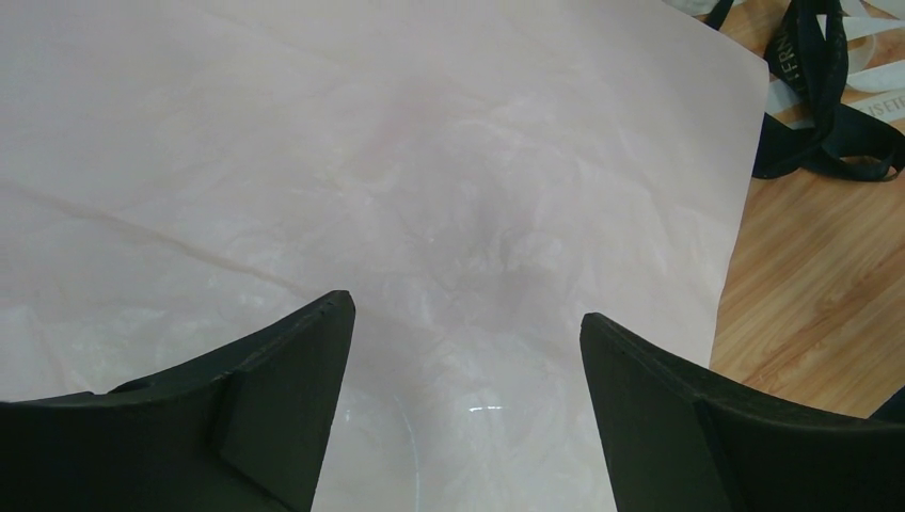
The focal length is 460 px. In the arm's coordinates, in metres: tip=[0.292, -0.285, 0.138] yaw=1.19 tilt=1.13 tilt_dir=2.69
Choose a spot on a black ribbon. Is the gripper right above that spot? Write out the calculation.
Black ribbon: pixel (806, 56)
Where the gripper would land: (428, 344)
Gap right in the picture: about 0.264 m
Gap up in the picture: about 0.209 m
Picture right, in the arm's axes = (cos(yaw), sin(yaw)) = (cos(1.19), sin(1.19)) = (0.372, 0.928)
Picture up, in the arm's axes = (-sin(yaw), cos(yaw)) = (-0.928, 0.372)
Move = gap right * picture right + gap up * picture up = 0.264 * (0.372, 0.928) + 0.209 * (-0.928, 0.372) = (-0.096, 0.323) m
Goal = tip + move = (0.292, -0.285) + (-0.096, 0.323) = (0.196, 0.038) m
Length of the move = sqrt((-0.096)^2 + 0.323^2) = 0.337 m
Lined up (within 0.02 m)? 0.337 >= 0.02, so no
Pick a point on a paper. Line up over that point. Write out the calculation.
Paper: pixel (466, 159)
Where the gripper would land: (428, 344)
Gap right in the picture: about 0.021 m
Gap up in the picture: about 0.115 m
Picture right, in the arm's axes = (cos(yaw), sin(yaw)) = (cos(1.19), sin(1.19)) = (0.372, 0.928)
Picture up, in the arm's axes = (-sin(yaw), cos(yaw)) = (-0.928, 0.372)
Move = gap right * picture right + gap up * picture up = 0.021 * (0.372, 0.928) + 0.115 * (-0.928, 0.372) = (-0.099, 0.062) m
Goal = tip + move = (0.292, -0.285) + (-0.099, 0.062) = (0.193, -0.223) m
Length of the move = sqrt((-0.099)^2 + 0.062^2) = 0.117 m
Lined up before moving (within 0.02 m)? 0.117 >= 0.02, so no
